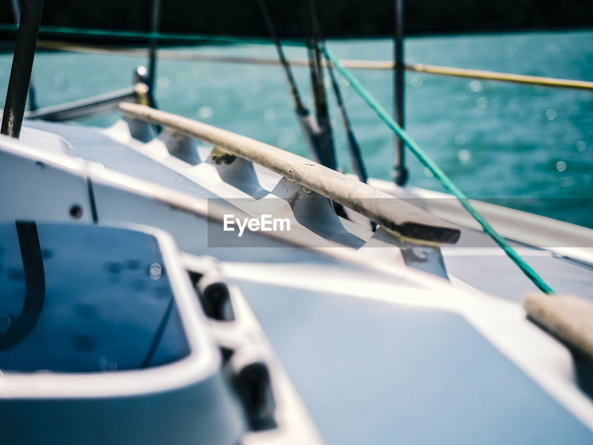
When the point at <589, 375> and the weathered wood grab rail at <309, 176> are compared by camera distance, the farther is the weathered wood grab rail at <309, 176>.
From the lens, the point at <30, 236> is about 1.44 m away.
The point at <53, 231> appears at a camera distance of 1.43 m.
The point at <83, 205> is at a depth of 1.54 m.
